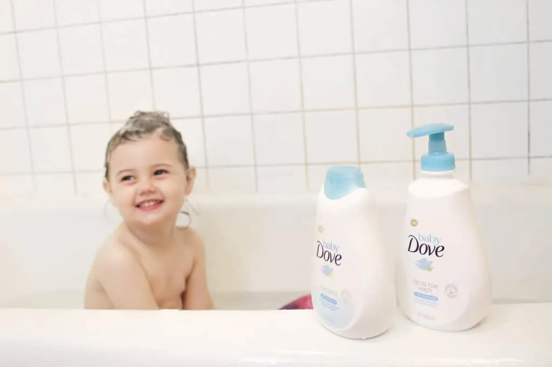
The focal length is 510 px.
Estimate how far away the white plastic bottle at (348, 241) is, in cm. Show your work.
Edge pixels: (352, 165), (352, 338)
True size ≈ 19.5 cm
Apparent size = 338 - 165 = 173 px
Depth = focal length · true size / apparent size = 510 · 19.5 / 173 = 57.5 cm
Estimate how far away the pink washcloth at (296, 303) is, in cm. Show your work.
Edge pixels: (279, 308), (313, 307)
True size ≈ 7.2 cm
Apparent size = √((313 - 279)² + (308 - 307)²) = 34 px
Depth = focal length · true size / apparent size = 510 · 7.2 / 34 = 108.0 cm
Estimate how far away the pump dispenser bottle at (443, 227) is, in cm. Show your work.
Edge pixels: (444, 124), (444, 331)
True size ≈ 23.3 cm
Apparent size = 331 - 124 = 207 px
Depth = focal length · true size / apparent size = 510 · 23.3 / 207 = 57.4 cm
